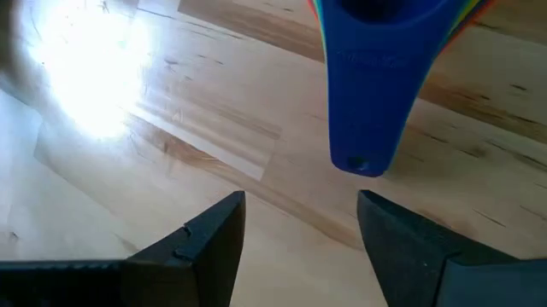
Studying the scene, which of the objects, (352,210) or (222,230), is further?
(352,210)

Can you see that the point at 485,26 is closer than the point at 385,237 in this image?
No

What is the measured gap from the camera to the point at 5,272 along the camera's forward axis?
35mm

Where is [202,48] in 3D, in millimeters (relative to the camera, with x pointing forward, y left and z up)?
(203, 56, 78)

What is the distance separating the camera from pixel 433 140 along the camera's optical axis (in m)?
0.156

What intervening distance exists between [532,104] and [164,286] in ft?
0.596

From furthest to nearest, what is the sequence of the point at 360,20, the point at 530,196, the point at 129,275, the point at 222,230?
the point at 530,196
the point at 360,20
the point at 222,230
the point at 129,275

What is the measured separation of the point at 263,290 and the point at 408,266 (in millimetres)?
148

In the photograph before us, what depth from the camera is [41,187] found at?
0.273 meters

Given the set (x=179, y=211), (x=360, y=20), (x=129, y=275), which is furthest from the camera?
(x=179, y=211)

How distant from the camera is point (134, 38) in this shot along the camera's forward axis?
8.80 inches

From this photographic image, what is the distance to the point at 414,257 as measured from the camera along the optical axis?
70 millimetres

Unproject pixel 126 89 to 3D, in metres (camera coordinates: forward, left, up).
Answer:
(0.229, 0.127, 0.054)

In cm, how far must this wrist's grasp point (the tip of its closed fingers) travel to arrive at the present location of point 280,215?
8.3

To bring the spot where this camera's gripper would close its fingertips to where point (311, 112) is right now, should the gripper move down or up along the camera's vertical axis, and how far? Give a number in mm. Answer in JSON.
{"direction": "up", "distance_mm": 46}

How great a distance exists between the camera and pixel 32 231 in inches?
11.05

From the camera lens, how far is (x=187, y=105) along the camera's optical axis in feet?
0.687

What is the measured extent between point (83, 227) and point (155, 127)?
12.7 centimetres

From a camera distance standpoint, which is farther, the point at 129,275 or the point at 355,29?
the point at 355,29

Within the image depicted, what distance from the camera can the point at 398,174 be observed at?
0.163 m

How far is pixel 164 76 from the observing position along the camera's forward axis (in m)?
0.215

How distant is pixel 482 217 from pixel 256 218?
13.5cm

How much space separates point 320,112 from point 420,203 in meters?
0.080

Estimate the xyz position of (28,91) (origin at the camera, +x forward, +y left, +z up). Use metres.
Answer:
(0.272, 0.248, 0.062)

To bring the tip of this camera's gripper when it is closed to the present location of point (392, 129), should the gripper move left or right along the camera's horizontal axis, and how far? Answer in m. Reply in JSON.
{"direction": "right", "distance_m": 0.039}

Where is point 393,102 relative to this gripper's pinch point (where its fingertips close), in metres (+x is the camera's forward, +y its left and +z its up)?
(0.005, -0.037, 0.040)

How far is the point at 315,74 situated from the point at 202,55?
3.44 inches
